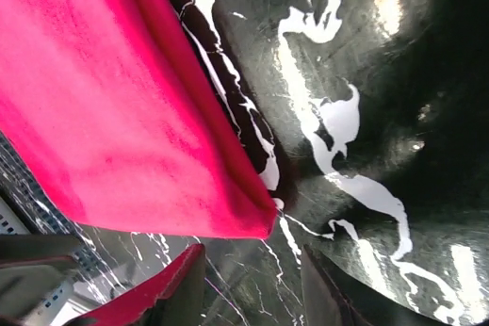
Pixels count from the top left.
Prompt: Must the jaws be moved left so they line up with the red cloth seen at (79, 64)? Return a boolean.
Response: true

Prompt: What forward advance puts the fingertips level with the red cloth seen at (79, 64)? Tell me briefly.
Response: 5.6 centimeters forward.

